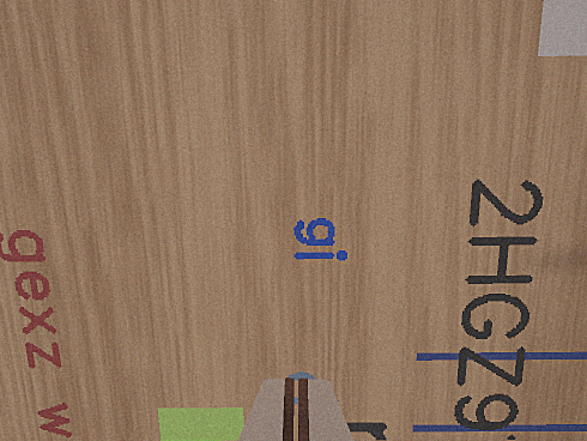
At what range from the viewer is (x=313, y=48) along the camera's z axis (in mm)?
115

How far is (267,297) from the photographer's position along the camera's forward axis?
133 mm

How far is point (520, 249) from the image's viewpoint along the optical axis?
0.128 metres

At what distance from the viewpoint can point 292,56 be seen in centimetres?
11.6

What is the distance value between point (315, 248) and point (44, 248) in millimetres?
69

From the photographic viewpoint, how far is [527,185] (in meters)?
0.124

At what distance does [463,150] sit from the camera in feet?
0.399

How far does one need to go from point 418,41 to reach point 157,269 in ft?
0.277

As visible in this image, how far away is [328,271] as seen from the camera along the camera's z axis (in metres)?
0.131

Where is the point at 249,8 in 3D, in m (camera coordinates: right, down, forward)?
(-0.010, -0.048, 0.113)

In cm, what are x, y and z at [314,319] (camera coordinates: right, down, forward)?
(0.6, 2.6, 13.5)

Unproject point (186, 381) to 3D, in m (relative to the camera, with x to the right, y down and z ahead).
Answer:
(-0.029, 0.044, 0.140)

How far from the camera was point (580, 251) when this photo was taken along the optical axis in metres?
0.128

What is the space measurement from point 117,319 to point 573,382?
0.406 ft

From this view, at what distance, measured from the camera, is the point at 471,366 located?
0.452 ft
